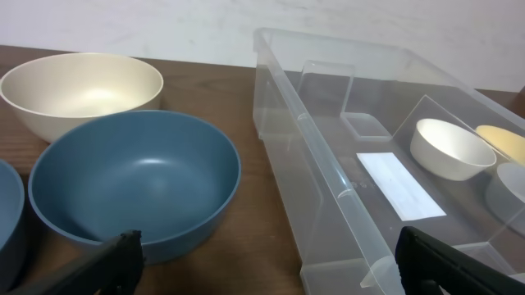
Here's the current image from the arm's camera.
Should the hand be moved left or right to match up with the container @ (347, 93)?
Going by the photo, right.

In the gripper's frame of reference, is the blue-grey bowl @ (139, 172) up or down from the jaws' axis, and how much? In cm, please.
Go 8.6 centimetres down.

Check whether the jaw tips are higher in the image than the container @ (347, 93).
No.

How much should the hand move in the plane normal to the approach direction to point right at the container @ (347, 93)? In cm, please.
In the gripper's frame, pointing the fingers straight at the container @ (347, 93) calls for a shift of 14.5 centimetres to the right and 4.6 centimetres down.

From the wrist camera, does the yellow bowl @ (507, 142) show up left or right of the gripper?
The answer is right.

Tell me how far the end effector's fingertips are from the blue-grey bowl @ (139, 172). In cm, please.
My estimate: 25.0 centimetres.

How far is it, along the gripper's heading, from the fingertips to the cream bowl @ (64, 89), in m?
The cream bowl @ (64, 89): 0.296 metres.

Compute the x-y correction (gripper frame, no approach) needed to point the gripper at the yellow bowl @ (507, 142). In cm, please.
Move 26.9 centimetres to the right and 5.1 centimetres down.

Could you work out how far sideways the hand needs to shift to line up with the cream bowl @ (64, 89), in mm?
Probably 280 millimetres to the left.

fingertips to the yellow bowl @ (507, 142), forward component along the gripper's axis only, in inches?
The yellow bowl @ (507, 142) is 7.7 inches ahead.

